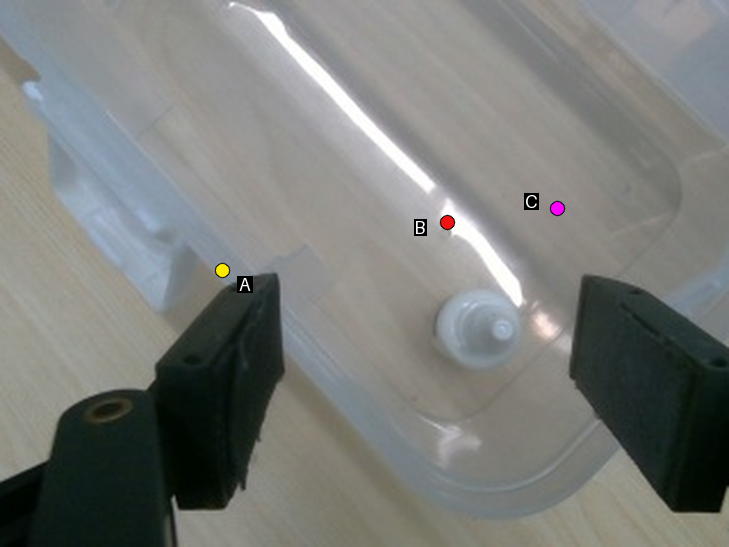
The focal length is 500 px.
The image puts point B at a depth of 0.239 meters.
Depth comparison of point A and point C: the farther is point C.
